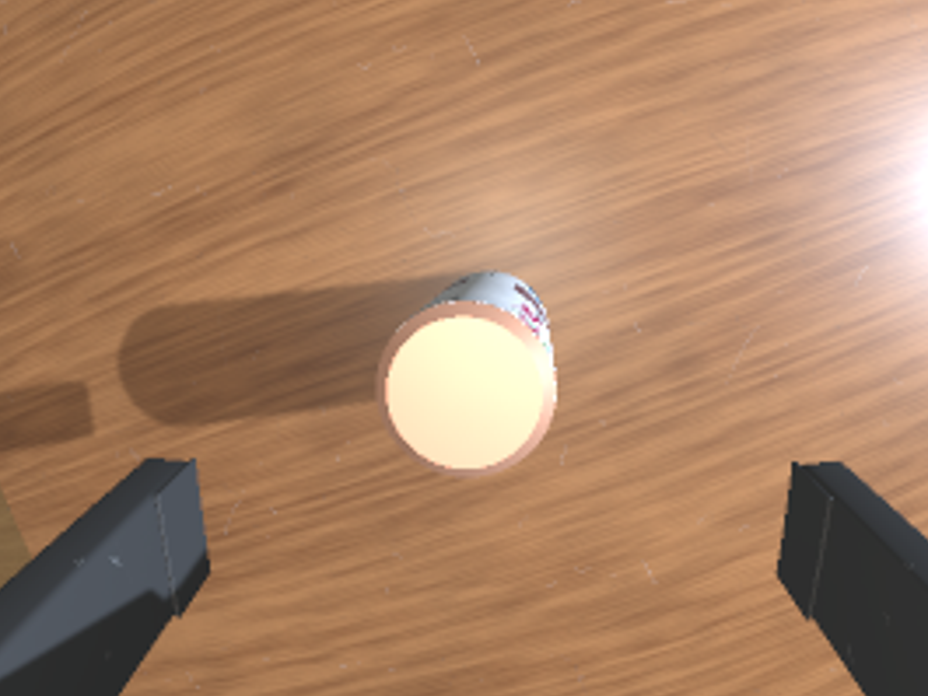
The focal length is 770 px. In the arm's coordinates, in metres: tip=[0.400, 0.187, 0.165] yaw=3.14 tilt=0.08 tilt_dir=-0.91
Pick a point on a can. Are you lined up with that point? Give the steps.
Can: pixel (471, 379)
Spot straight below the gripper: (509, 404)
Gap right in the picture ≈ -0.011 m
Gap up in the picture ≈ 0.007 m
Picture right, in the arm's axes = (cos(yaw), sin(yaw)) = (cos(3.14), sin(3.14)) = (-1.000, 0.002)
Picture up, in the arm's axes = (-sin(yaw), cos(yaw)) = (-0.002, -1.000)
Move = gap right × picture right + gap up × picture up = -0.011 × (-1.000, 0.002) + 0.007 × (-0.002, -1.000) = (0.011, -0.007) m
New position = tip + move = (0.400, 0.187) + (0.011, -0.007) = (0.411, 0.180) m
Distance to move = √(0.011² + (-0.007)²) = 0.013 m
Lined up (within 0.02 m)? 0.013 < 0.02, so yes
